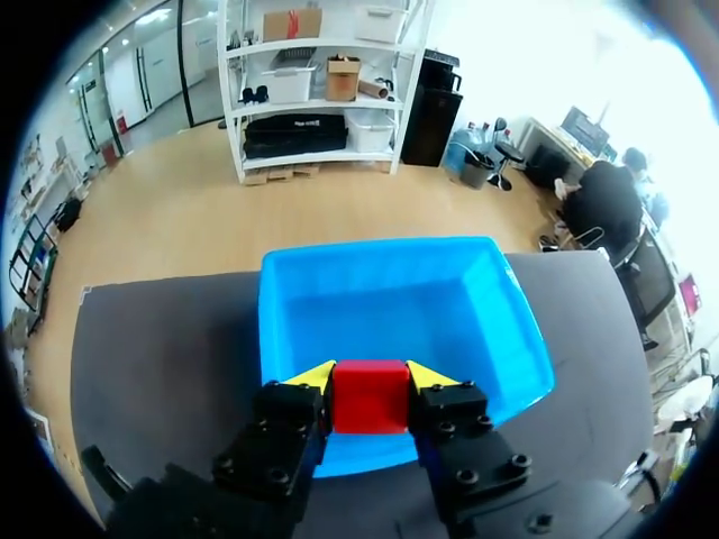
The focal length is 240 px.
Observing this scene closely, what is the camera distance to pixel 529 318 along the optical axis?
18.0 centimetres

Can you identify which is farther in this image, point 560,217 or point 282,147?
point 560,217

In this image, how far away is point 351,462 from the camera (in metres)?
0.108

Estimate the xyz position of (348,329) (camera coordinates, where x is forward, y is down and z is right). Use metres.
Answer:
(0.225, 0.053, -0.021)

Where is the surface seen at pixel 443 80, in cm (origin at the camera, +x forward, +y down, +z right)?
(120.3, -139.0, 52.1)

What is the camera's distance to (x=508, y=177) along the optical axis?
76.54 inches

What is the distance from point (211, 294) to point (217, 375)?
9.5cm

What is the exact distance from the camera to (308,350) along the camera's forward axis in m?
0.208

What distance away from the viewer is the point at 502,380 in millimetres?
201

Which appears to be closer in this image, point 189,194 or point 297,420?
point 297,420

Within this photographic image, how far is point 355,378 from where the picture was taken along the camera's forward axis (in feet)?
0.312

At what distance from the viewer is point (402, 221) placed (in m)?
1.366

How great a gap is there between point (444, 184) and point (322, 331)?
1.729m

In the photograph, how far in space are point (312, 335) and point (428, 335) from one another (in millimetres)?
116

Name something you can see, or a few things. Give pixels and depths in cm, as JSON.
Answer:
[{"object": "box", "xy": [508, 338], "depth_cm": 20.3}, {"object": "red cube", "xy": [369, 400], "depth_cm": 9.4}]

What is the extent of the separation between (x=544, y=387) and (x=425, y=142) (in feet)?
5.967

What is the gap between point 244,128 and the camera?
122.7cm

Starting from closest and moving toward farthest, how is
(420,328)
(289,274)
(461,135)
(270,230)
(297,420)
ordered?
(297,420) < (289,274) < (420,328) < (270,230) < (461,135)
